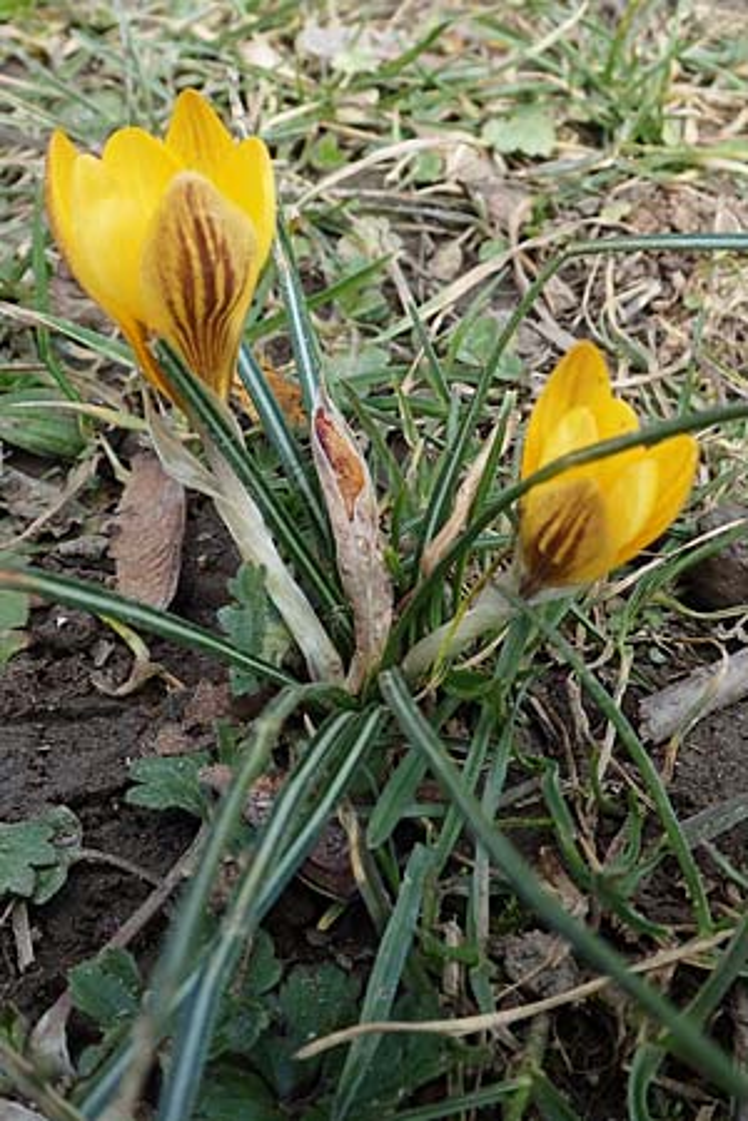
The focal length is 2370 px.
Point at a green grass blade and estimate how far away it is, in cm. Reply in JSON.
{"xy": [637, 761], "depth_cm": 28.5}
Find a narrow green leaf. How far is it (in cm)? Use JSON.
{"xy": [248, 474], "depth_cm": 29.5}
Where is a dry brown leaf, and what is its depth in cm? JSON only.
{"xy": [352, 534], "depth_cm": 29.5}
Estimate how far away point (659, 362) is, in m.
0.384
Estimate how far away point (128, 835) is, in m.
0.303
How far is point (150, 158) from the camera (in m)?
0.283
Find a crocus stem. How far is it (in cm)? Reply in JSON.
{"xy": [273, 566], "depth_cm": 30.0}
